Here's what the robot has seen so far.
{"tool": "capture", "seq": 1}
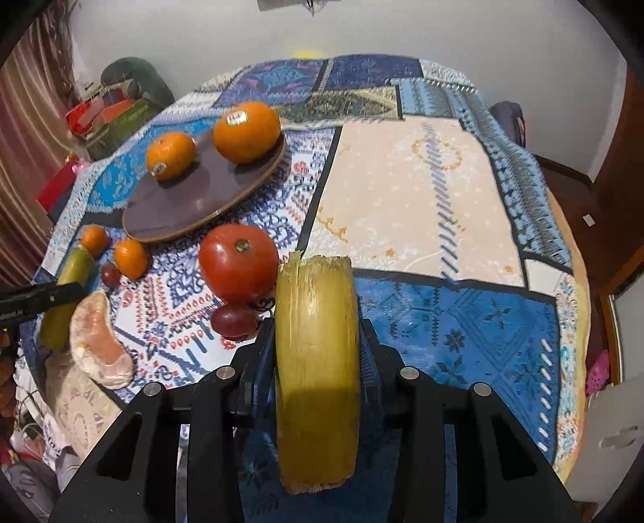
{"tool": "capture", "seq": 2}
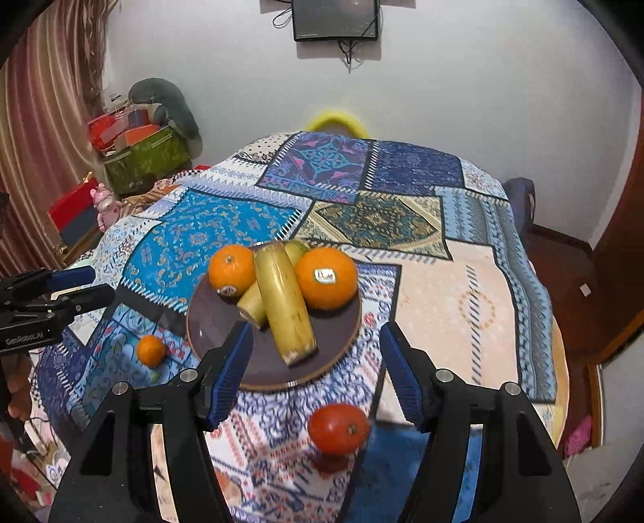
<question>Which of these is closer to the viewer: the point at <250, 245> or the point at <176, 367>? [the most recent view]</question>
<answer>the point at <176, 367></answer>
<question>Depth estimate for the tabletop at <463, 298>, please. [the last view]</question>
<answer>26.9 cm</answer>
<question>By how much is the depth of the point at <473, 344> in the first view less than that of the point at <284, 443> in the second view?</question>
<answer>5.9 cm</answer>
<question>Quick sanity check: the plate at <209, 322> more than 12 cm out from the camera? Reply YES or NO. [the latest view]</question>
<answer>YES</answer>
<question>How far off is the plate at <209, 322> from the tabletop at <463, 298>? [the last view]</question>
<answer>30.6 cm</answer>
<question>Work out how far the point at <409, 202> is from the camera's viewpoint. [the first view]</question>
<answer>18.3 cm</answer>
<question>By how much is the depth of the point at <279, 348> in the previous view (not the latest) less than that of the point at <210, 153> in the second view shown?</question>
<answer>135.9 cm</answer>
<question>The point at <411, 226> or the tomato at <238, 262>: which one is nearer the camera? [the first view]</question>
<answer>the tomato at <238, 262></answer>
